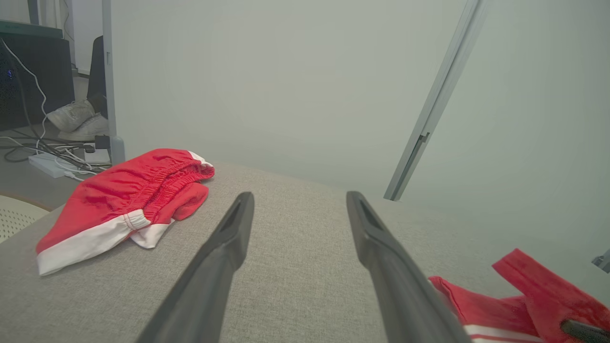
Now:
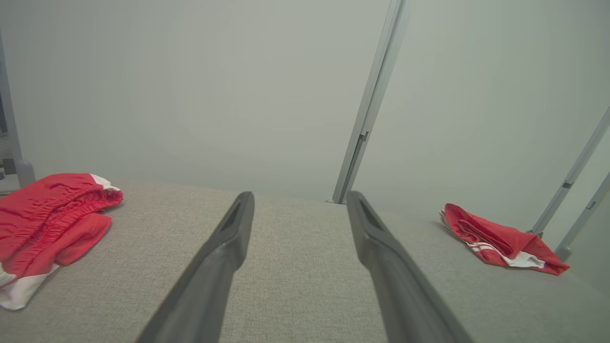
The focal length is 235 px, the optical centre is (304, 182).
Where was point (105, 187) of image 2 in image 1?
[202, 163]
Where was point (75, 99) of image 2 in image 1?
[166, 87]
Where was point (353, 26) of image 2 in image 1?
[425, 25]
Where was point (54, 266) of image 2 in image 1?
[171, 219]
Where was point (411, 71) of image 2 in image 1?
[483, 72]
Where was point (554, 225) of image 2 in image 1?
out of view
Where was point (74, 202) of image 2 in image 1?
[180, 172]
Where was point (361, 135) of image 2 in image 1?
[421, 136]
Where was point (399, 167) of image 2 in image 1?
[459, 171]
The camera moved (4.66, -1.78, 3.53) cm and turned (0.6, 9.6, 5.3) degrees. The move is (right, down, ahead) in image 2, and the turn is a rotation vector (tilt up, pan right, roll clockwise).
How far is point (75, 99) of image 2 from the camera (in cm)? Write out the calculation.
Match in image 1: (166, 87)
Lens distortion: too large to triangulate
Depth ≈ 60.0 cm
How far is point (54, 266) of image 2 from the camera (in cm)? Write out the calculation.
Match in image 1: (171, 219)
Lens distortion: too large to triangulate
Depth ≈ 22.6 cm
